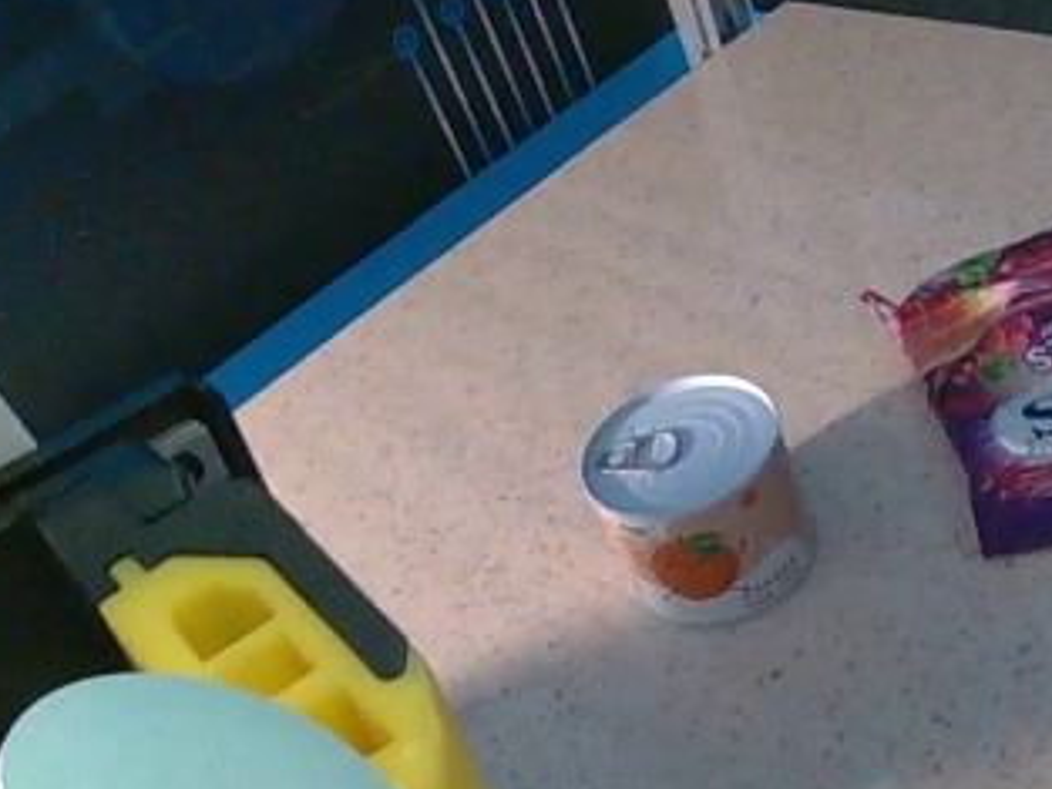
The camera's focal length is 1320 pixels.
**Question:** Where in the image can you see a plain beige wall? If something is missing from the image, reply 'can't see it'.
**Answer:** can't see it

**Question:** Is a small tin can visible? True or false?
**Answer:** True

